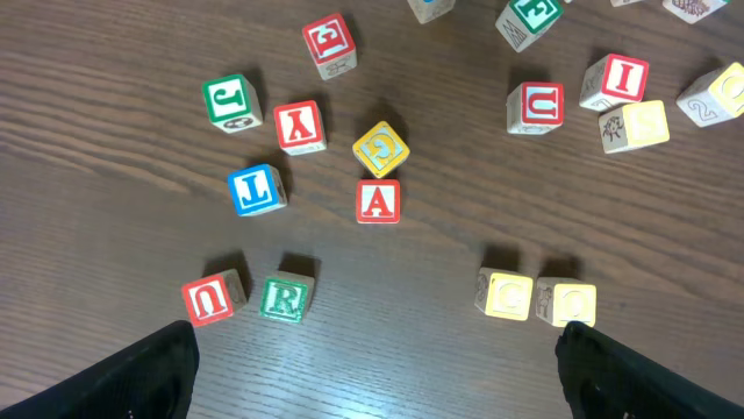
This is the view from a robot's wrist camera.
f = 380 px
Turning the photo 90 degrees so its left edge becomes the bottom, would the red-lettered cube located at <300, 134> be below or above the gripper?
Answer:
below
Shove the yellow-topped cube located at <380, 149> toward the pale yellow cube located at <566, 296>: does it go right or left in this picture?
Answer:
right
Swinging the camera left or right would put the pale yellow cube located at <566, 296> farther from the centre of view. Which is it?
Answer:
left
